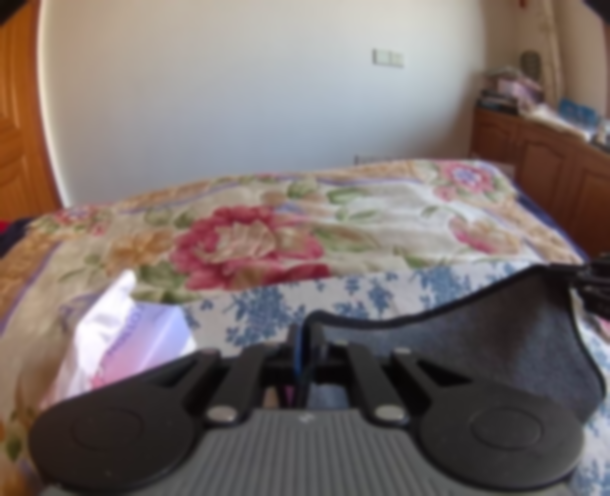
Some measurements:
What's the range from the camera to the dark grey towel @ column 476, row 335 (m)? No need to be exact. 0.20
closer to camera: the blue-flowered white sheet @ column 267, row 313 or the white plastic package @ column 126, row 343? white plastic package
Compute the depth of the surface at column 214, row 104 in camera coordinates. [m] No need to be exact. 1.18
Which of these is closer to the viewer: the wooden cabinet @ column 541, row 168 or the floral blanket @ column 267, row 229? floral blanket
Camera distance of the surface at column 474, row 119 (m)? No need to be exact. 1.35
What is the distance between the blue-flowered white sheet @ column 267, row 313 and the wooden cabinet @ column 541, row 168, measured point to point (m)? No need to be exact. 1.42
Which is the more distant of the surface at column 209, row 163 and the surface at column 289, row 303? surface at column 209, row 163
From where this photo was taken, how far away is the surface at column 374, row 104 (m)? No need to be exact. 1.29
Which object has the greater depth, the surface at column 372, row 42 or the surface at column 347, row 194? surface at column 372, row 42
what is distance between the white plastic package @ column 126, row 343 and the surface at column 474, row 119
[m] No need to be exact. 1.90
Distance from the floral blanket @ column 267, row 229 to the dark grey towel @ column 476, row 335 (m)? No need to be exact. 0.40
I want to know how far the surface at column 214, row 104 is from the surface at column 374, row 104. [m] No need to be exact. 0.82
